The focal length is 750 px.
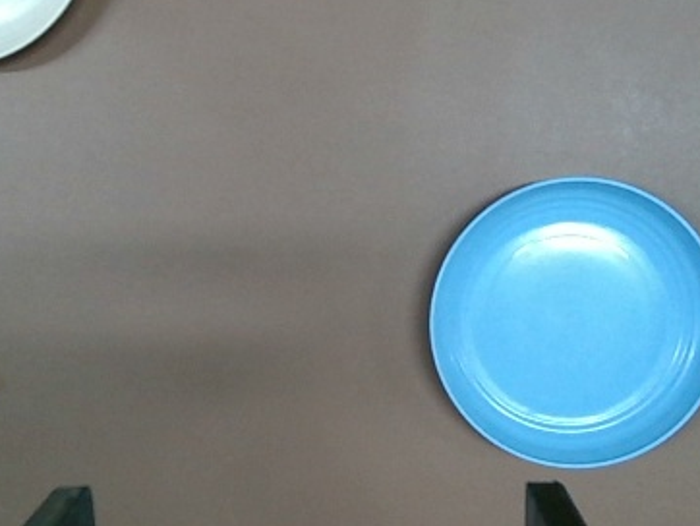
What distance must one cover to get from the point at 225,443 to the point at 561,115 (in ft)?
1.11

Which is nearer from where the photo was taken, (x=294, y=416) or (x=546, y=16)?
(x=546, y=16)

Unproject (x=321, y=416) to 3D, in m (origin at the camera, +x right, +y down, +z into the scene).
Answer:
(-0.020, 0.110, 0.547)

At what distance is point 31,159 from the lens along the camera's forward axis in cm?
54.6

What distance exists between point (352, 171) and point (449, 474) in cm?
22.8

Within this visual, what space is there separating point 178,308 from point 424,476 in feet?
0.70

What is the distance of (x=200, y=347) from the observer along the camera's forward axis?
55.0 cm

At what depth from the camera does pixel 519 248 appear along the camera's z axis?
1.692 ft

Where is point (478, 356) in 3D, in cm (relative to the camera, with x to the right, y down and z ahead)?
(9.0, 6.5, 52.4)

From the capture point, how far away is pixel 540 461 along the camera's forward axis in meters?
0.51

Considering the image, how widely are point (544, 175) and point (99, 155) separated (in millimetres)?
319

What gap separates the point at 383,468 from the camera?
0.55 meters

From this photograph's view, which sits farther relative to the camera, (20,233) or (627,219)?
(20,233)

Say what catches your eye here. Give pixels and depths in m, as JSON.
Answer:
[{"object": "blue plate", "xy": [581, 320], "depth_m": 0.519}]

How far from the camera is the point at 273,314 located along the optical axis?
54.3 cm

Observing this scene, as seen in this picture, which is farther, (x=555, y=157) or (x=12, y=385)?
(x=12, y=385)

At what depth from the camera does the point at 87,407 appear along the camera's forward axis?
22.09 inches

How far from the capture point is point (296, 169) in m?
0.53
